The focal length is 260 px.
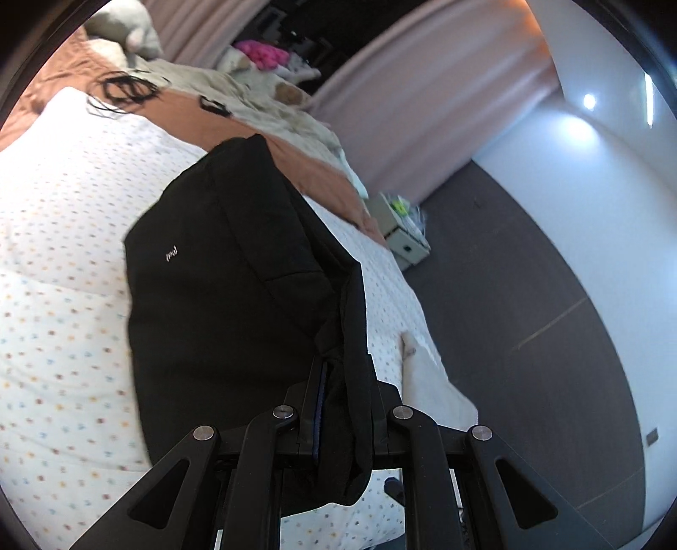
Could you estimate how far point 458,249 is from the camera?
1549 mm

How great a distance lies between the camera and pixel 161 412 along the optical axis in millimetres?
153

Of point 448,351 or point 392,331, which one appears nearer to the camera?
point 392,331

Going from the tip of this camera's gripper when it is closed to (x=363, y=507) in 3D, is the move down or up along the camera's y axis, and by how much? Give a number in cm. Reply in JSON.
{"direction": "down", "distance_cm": 29.2}

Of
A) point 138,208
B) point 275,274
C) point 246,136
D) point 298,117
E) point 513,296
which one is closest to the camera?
point 275,274

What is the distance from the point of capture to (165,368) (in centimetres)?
15.4

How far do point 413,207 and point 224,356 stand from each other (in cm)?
176.7

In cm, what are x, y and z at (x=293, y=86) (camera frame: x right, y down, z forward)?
(-25.2, -113.6, 108.5)

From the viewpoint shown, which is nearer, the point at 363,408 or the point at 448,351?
the point at 363,408

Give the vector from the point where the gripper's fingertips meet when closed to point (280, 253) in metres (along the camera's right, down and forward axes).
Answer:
(-0.031, -0.055, 0.006)

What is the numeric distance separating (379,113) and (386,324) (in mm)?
1246

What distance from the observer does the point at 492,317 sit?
51.18 inches

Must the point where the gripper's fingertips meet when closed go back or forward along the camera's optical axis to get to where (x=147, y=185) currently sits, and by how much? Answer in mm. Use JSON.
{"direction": "forward", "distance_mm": 233}

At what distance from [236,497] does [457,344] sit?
61.37 inches

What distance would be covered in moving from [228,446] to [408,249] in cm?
165.5

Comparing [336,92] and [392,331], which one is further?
[336,92]

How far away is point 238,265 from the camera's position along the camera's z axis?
14.4 centimetres

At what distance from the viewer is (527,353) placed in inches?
43.20

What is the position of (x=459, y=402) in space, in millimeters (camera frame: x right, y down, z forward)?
(332, 307, 621)

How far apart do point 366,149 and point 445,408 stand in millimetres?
1419

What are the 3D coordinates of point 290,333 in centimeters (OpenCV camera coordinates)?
(-2.6, 2.2, 13.8)

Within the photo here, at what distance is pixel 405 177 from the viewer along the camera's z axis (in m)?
1.57

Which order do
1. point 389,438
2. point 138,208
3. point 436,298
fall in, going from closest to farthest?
1. point 389,438
2. point 138,208
3. point 436,298

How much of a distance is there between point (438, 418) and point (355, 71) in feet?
4.94

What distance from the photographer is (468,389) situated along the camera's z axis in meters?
1.27

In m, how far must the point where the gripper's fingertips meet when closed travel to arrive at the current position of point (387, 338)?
0.50

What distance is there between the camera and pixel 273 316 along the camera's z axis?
0.458ft
